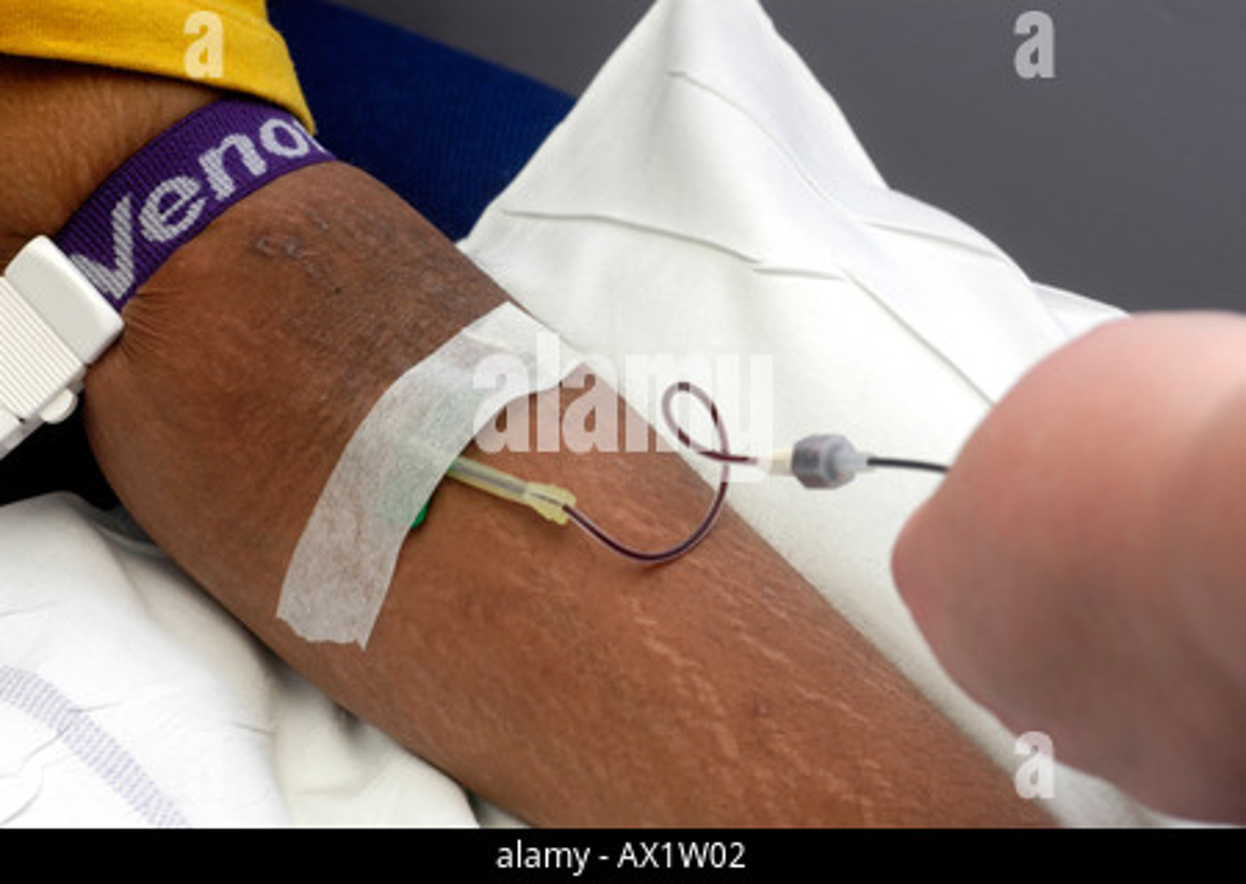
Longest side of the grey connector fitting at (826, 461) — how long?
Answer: 1.6 cm.
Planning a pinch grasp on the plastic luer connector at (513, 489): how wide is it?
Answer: 0.5 cm.
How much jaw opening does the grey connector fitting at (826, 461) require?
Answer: 1.1 cm.
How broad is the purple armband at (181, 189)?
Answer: 2.5 cm.
